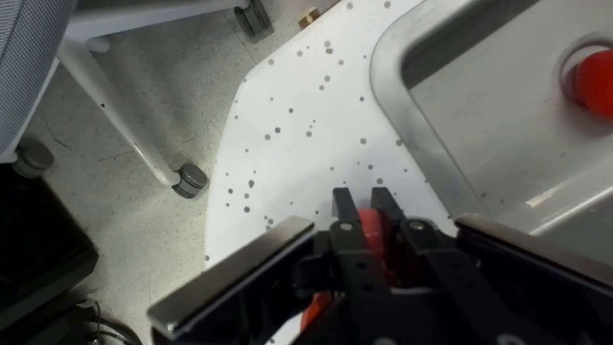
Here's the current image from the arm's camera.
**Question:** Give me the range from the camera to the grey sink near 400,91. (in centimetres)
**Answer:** Approx. 17.4 centimetres

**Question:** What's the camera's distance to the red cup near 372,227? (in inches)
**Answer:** Approx. 5.8 inches

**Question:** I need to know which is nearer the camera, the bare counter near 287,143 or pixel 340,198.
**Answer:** Pixel 340,198

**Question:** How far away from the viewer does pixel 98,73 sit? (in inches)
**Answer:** Approx. 25.2 inches

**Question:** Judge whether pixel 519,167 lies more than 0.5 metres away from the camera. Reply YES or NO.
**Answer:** NO

